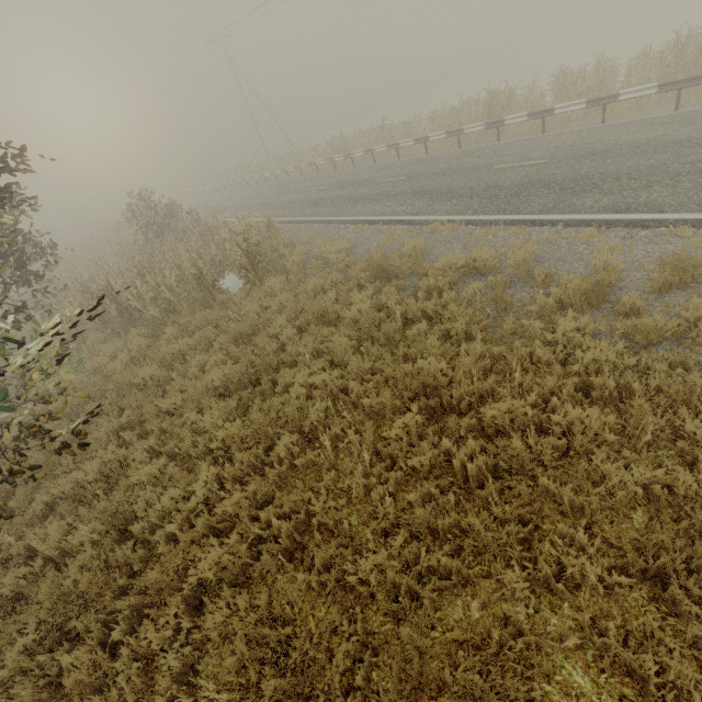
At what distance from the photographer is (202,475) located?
16.1 feet

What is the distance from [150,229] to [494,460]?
20013 mm

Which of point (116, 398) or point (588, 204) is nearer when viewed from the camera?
point (588, 204)

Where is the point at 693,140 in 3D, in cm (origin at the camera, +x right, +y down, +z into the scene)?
(817, -501, 837)

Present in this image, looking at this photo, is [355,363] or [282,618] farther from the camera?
[355,363]

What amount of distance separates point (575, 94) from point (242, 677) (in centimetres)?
1972

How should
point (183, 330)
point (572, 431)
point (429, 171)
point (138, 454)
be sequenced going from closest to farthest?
point (572, 431) → point (138, 454) → point (183, 330) → point (429, 171)

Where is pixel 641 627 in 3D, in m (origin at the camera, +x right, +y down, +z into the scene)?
(2.33, 2.23, 2.82)

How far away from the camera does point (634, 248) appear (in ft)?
20.9

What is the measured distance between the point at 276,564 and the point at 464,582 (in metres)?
2.13

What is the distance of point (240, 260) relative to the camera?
35.0 feet

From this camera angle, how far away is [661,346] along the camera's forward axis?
4625 millimetres

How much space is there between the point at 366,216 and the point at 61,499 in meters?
11.6

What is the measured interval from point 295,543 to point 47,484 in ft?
16.9

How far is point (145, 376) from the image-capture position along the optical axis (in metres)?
8.31

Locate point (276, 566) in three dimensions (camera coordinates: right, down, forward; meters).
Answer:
(-0.88, 2.56, 4.16)

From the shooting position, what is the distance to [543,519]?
3652 millimetres

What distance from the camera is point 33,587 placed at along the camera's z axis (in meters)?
4.77

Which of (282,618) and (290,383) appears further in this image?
(290,383)

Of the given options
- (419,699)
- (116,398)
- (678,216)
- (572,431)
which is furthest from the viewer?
(116,398)
